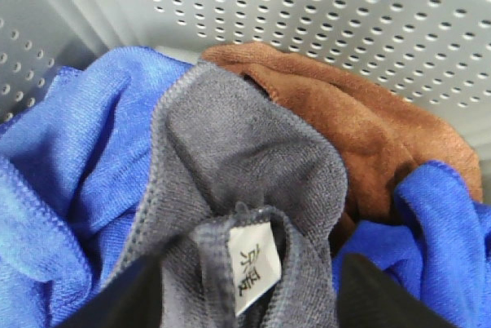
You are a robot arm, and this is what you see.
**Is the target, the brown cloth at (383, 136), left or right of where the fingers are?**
For the brown cloth at (383, 136), it's right.

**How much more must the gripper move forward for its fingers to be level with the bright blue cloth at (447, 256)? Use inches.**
Still 1.7 inches.

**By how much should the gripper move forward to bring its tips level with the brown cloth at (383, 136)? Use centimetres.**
10.9 centimetres or so.

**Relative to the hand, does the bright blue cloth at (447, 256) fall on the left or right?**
I'm going with right.

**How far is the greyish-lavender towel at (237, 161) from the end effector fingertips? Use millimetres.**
About 65 millimetres.

